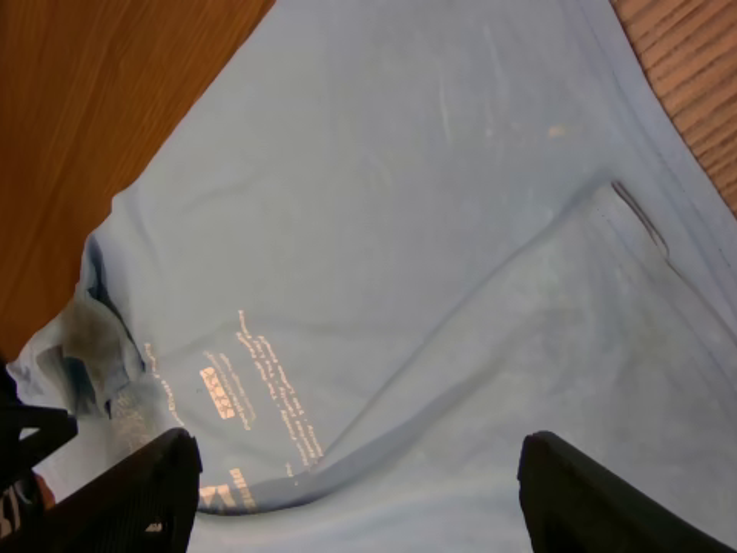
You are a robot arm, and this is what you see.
i need the depth for the surface at x=231, y=337 35.0 centimetres
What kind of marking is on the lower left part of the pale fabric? Lines of small printed text
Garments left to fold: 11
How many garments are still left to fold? 11 garments
From where this photo was taken, how far away is the shirt at x=409, y=229? 25.8 centimetres
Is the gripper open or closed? It is open
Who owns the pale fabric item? I can't tell from the photo who owns it.
